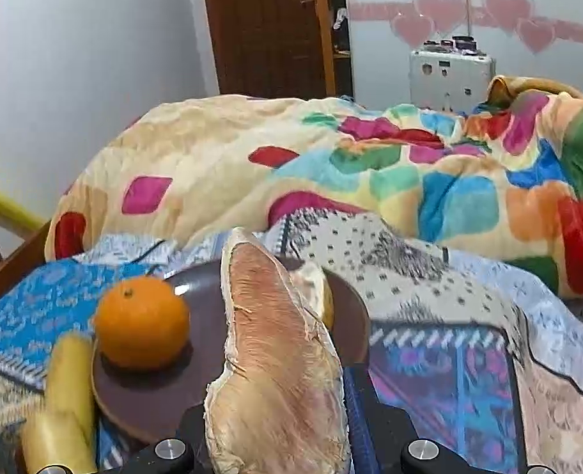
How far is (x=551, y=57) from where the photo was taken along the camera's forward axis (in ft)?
5.068

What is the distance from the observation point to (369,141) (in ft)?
2.669

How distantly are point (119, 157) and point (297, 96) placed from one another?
207.1 centimetres

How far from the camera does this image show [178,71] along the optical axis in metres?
2.388

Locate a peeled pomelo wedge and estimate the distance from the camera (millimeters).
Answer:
(277, 387), 92 millimeters

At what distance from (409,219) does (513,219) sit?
14.5cm

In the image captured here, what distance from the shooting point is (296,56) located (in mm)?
2488

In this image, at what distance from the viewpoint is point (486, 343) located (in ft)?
0.791

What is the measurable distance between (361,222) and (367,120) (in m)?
0.599

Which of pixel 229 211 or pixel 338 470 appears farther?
pixel 229 211

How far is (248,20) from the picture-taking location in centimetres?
244.6

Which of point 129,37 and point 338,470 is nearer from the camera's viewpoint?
point 338,470

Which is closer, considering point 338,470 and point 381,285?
point 338,470

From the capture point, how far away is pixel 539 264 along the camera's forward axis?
0.436m

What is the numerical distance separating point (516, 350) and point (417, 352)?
0.079m

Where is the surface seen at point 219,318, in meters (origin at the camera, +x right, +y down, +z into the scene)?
(-0.055, 0.061, 0.295)

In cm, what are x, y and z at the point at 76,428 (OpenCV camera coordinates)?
(-10.9, 9.3, 16.0)

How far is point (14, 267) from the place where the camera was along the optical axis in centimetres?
65.7
